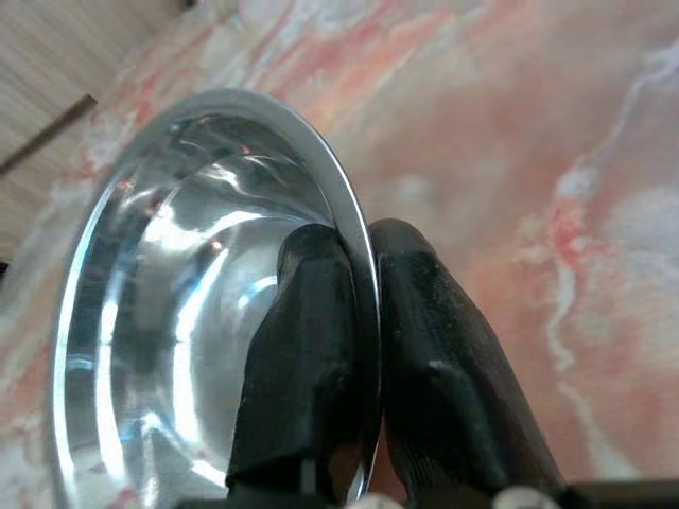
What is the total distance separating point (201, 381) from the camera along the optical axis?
162mm

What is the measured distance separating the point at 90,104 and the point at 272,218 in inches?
34.67

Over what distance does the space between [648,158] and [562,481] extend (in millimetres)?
110

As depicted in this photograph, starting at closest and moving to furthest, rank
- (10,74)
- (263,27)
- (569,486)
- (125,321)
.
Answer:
(569,486)
(125,321)
(263,27)
(10,74)

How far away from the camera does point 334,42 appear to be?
1.034 feet

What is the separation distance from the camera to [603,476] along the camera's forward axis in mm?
95

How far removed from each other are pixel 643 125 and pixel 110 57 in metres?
0.929

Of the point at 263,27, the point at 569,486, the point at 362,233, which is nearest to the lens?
the point at 569,486

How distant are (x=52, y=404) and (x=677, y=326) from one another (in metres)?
0.191

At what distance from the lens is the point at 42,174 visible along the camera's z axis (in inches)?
36.76

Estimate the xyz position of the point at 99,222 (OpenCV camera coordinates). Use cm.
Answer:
(-8.7, -1.0, 15.4)

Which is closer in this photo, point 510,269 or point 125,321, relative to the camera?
point 510,269

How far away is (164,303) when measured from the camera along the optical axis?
16.9cm

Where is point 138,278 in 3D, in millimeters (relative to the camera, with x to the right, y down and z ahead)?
(-79, 12, 167)

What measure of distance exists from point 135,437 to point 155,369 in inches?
0.96

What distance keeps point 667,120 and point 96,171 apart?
23.34 inches

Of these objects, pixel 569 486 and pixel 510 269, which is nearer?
pixel 569 486

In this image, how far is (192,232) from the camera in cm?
16.5

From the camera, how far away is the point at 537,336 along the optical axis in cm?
12.0

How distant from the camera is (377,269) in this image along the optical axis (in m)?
0.076

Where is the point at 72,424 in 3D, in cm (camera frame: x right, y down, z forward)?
(-9.4, 6.2, 14.9)

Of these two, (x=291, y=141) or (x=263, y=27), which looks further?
(x=263, y=27)

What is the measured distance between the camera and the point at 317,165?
0.089 m
